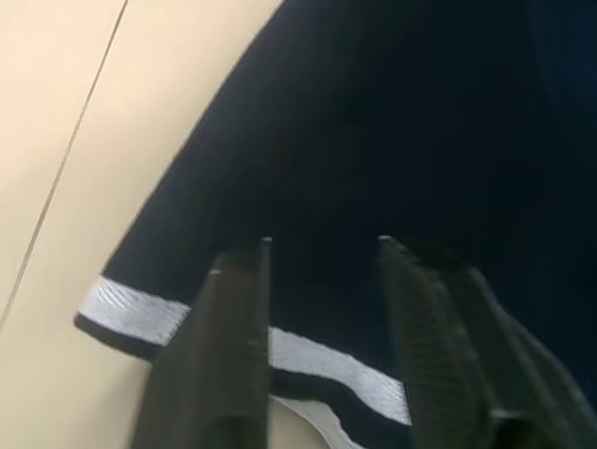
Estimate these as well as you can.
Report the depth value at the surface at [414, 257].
Roughly 8 centimeters
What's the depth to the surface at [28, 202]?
Roughly 18 centimeters
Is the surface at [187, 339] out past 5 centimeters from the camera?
Yes
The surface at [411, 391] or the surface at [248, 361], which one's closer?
The surface at [248, 361]
